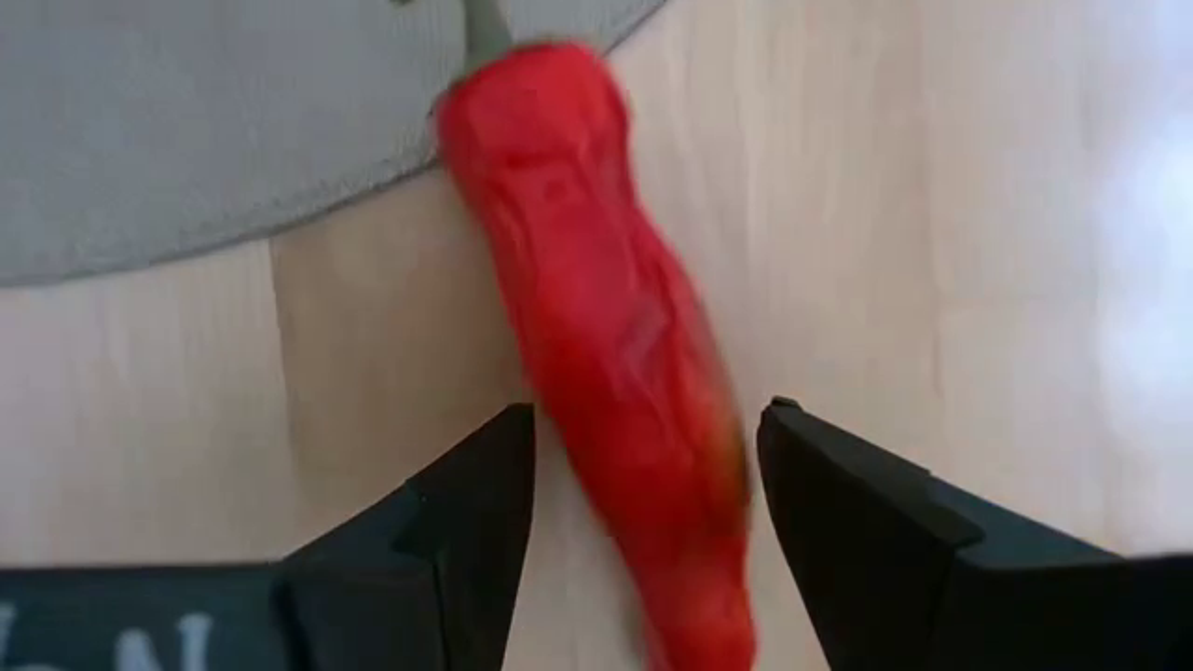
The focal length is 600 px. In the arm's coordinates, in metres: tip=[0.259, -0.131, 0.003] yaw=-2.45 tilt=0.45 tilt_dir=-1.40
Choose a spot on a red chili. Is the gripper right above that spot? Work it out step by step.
Red chili: pixel (606, 355)
Spot straight below the gripper: (653, 437)
Error right in the image ≈ -0.012 m
Error up in the image ≈ 0.015 m
Image right, in the arm's axes = (cos(yaw), sin(yaw)) = (cos(-2.45), sin(-2.45)) = (-0.770, -0.638)
Image up, in the arm's axes = (-sin(yaw), cos(yaw)) = (0.638, -0.770)
Move = error right × image right + error up × image up = -0.012 × (-0.770, -0.638) + 0.015 × (0.638, -0.770) = (0.019, -0.004) m
Goal = tip + move = (0.259, -0.131) + (0.019, -0.004) = (0.278, -0.135) m
Distance to move = √(0.019² + (-0.004)²) = 0.019 m
Lined up (within 0.02 m)? 0.019 < 0.02, so yes
